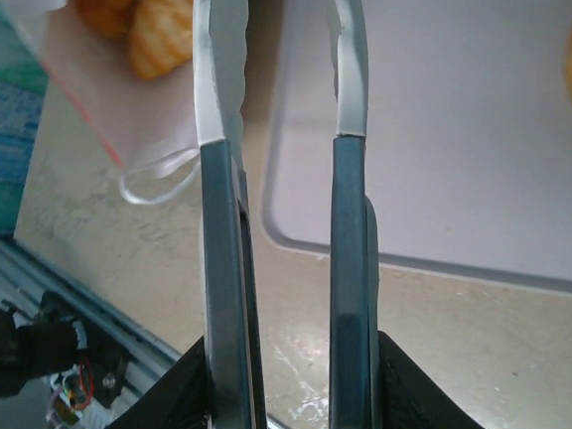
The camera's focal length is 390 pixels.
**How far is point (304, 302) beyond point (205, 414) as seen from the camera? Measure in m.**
Around 0.239 meters, I think.

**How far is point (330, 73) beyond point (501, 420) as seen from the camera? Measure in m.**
Around 0.090 meters, I think.

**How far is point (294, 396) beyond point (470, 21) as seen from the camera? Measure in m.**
Around 0.049 meters, I think.

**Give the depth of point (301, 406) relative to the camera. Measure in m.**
Estimated at 0.310 meters.

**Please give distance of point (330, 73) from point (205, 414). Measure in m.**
Approximately 0.296 meters.

